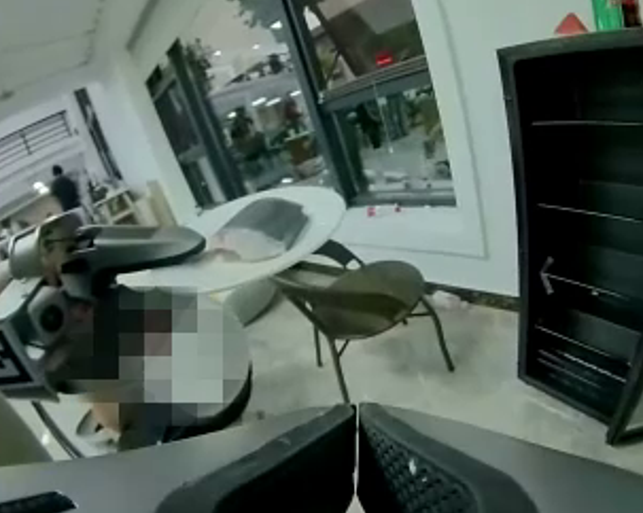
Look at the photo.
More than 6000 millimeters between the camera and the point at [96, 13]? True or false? false
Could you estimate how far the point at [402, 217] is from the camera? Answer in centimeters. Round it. ~157 centimeters
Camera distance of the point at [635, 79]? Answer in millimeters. ~444 millimeters
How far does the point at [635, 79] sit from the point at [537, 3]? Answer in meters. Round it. ~0.37 meters
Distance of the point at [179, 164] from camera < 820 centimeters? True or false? true
